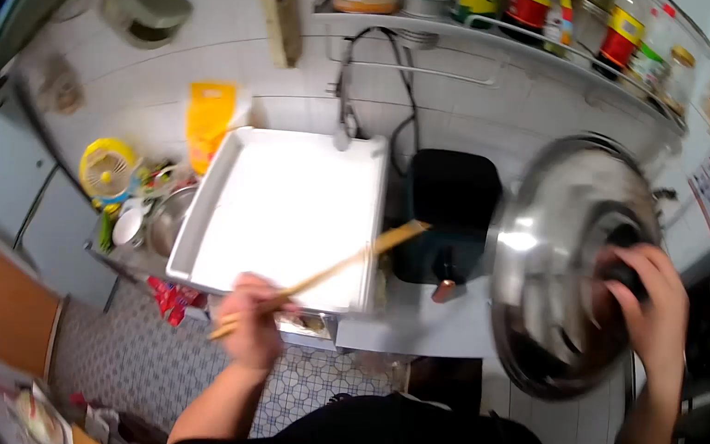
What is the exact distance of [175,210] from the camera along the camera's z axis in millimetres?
721

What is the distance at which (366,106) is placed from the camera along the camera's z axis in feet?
2.05

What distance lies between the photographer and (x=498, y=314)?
232 millimetres

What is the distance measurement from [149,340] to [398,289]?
5.463ft

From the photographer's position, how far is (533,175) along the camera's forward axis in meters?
0.24

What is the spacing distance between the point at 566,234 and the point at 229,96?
688 millimetres

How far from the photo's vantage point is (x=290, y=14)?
0.40 m

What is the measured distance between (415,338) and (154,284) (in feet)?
3.73

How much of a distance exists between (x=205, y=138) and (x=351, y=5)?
53.3cm

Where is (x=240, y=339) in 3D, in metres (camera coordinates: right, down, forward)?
(-0.113, 0.113, 0.246)

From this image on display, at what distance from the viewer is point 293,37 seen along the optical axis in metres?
0.44

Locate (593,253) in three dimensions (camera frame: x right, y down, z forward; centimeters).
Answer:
(23.5, 3.0, 20.9)

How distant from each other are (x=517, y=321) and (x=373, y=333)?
1.514 ft

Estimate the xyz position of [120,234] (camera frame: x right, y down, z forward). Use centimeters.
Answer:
(-76.4, 3.5, 69.2)

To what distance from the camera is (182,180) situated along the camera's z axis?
72.0 centimetres

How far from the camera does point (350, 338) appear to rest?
653mm

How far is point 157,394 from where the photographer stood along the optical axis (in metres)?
1.15

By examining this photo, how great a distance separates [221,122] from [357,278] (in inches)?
19.61
